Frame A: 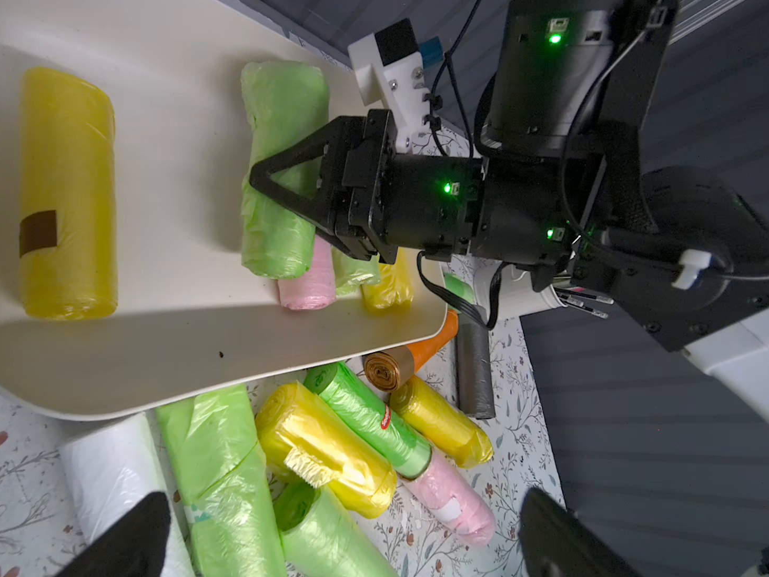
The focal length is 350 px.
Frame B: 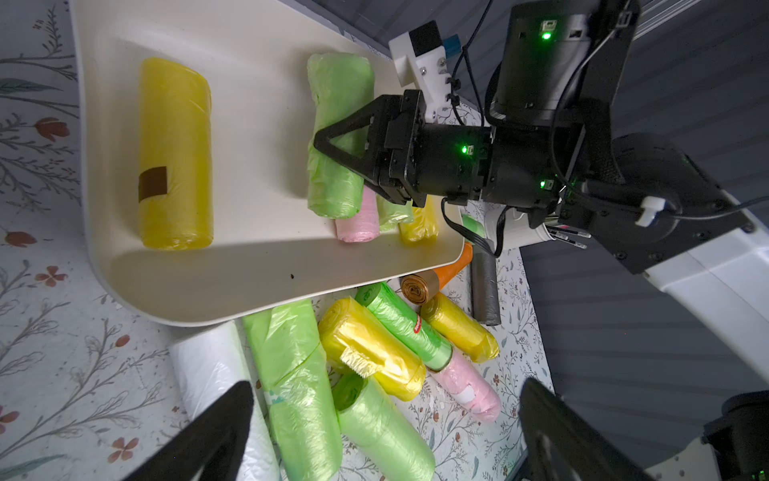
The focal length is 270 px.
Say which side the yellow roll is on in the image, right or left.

Left.

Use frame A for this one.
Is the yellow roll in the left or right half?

Left.

